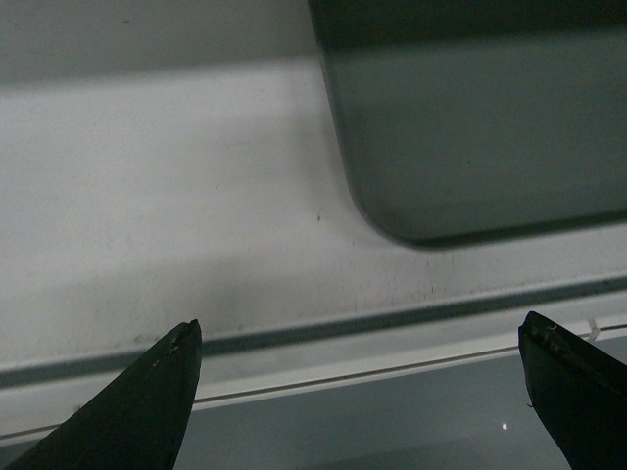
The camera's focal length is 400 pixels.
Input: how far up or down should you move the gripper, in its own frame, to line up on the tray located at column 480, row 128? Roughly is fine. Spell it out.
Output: two centimetres up
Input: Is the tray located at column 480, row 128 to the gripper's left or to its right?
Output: right
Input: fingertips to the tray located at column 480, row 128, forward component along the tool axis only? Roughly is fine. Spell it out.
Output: eleven centimetres
